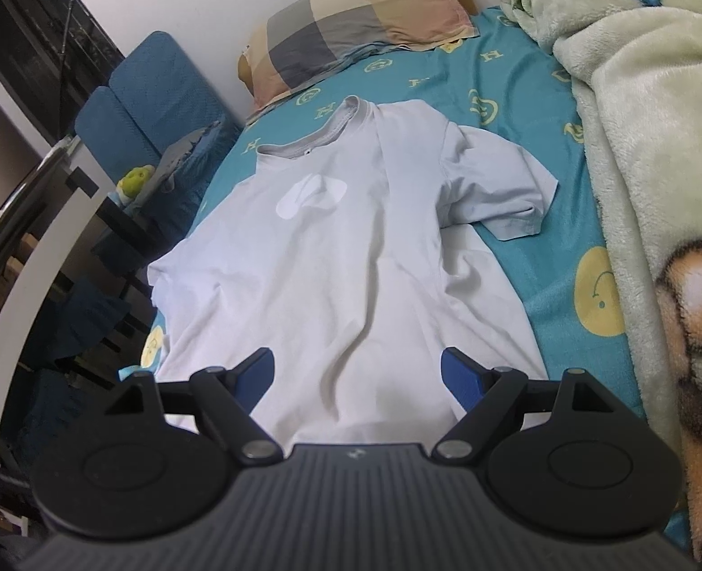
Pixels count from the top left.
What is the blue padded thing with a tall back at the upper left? A chair
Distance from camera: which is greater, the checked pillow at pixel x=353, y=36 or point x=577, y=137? checked pillow at pixel x=353, y=36
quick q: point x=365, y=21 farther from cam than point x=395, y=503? yes
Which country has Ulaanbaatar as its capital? Ulaanbaatar is the capital of Mongolia.
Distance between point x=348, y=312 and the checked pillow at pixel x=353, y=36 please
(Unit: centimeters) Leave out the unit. 86.2
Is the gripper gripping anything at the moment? No, its two jaws are wide open with nothing held between them.
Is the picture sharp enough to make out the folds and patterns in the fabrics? Yes, the fabrics are reasonably clear, though the image looks a little soft and smoothed.
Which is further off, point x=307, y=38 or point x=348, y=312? point x=307, y=38
